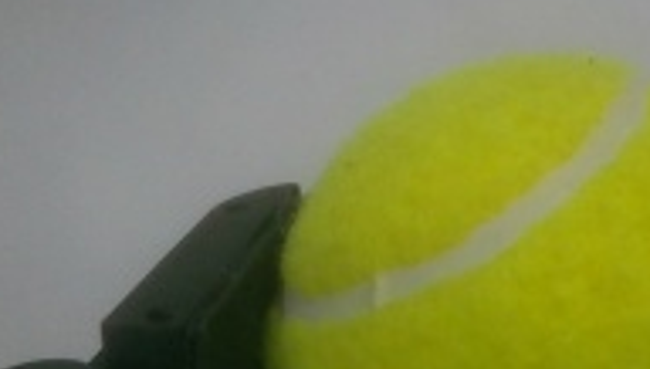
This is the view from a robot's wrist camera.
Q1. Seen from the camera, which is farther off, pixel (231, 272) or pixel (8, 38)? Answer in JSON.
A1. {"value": "pixel (8, 38)"}

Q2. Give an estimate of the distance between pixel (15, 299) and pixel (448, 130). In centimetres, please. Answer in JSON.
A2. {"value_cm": 9.6}

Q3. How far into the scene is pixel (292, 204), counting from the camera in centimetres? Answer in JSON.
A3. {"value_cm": 8.4}

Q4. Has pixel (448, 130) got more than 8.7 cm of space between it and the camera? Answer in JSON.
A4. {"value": false}

